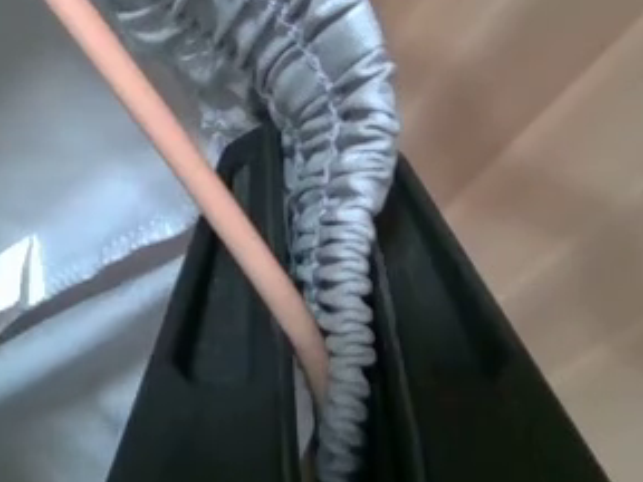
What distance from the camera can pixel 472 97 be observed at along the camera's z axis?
0.67 metres

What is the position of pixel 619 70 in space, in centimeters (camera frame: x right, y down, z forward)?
(24.0, -13.9, 60.2)

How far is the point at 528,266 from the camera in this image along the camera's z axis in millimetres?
734

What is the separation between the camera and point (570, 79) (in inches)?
24.51

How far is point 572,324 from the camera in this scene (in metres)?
0.74

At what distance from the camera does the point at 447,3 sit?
2.093 ft

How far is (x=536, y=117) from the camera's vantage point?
0.65 m

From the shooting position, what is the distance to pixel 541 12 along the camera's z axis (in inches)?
23.84

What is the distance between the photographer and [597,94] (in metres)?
0.62

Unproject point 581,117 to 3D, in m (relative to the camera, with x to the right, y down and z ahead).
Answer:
(0.221, -0.107, 0.636)

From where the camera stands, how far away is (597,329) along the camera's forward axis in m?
0.73

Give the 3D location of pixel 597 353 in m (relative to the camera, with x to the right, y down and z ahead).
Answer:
(0.267, 0.108, 0.746)
